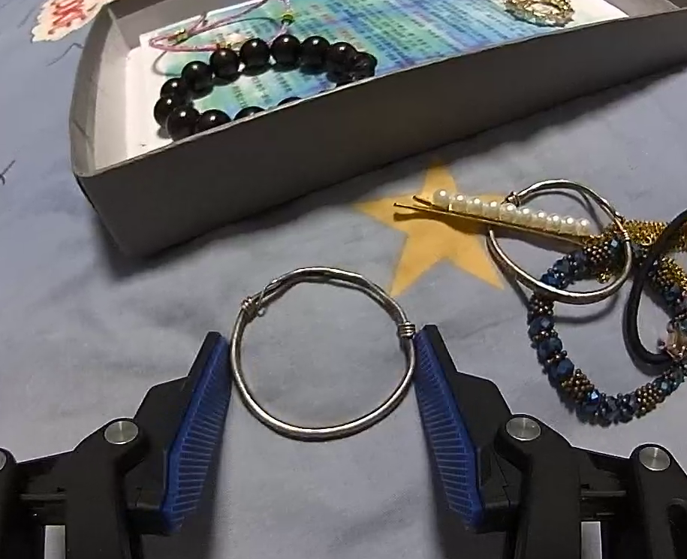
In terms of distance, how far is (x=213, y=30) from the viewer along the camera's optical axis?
9.18 inches

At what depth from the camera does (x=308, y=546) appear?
0.325 feet

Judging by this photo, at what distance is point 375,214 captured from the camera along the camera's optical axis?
0.14 metres

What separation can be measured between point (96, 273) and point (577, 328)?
0.15 m

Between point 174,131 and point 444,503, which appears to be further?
point 174,131

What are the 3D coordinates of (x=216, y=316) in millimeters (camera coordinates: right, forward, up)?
(-36, 127, -11)

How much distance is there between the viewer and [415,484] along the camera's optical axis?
0.11 meters

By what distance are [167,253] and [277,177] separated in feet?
0.14

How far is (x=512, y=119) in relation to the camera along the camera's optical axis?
15.9 centimetres

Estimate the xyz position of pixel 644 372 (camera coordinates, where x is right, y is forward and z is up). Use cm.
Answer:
(9.2, 11.9, -3.1)

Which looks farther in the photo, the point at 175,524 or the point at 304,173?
the point at 304,173

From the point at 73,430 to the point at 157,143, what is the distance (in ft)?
0.38

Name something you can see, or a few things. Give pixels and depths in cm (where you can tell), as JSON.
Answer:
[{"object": "grey tray", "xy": [400, 123], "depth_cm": 13.9}, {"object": "black bead bracelet", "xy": [250, 86]}, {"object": "silver bangle", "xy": [321, 427]}]

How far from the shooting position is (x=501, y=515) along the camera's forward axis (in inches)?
2.68

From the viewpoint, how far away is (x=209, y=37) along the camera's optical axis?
229mm

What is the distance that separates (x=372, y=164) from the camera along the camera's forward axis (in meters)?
0.15

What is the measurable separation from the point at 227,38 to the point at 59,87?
10.8 cm

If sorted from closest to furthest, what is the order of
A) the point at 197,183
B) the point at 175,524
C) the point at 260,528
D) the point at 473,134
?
the point at 175,524 < the point at 260,528 < the point at 197,183 < the point at 473,134
